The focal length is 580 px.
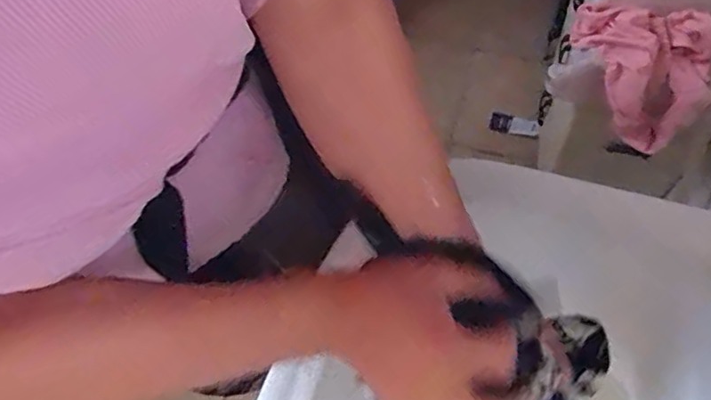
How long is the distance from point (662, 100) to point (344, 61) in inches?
22.09

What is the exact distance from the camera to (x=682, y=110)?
71.5 centimetres

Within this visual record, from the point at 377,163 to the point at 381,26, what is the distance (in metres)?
0.085

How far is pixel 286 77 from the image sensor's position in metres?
0.378

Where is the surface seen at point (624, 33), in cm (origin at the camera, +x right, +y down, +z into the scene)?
(34.5, -21.5, 69.0)

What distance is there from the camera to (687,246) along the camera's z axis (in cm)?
47.5

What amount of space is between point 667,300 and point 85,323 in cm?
44.5

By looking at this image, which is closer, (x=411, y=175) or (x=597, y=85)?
(x=411, y=175)

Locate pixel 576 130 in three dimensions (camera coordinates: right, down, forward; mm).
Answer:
(383, -120, 956)

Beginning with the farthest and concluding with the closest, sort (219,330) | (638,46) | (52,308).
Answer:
(638,46), (219,330), (52,308)

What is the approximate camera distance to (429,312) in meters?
0.358

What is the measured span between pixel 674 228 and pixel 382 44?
12.72 inches

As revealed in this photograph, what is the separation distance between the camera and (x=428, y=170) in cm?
37.1

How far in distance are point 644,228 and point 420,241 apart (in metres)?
0.254

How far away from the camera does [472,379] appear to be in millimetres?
346

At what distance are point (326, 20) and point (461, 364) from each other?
21.8cm

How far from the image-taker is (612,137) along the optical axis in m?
0.909

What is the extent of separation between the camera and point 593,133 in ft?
3.069

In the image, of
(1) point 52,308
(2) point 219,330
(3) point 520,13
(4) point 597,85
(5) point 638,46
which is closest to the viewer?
(1) point 52,308

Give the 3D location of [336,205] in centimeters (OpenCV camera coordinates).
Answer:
(-1.4, 0.3, 54.3)

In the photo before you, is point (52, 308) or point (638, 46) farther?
point (638, 46)

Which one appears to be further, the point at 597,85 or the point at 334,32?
the point at 597,85

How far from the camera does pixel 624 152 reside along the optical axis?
89.7 centimetres
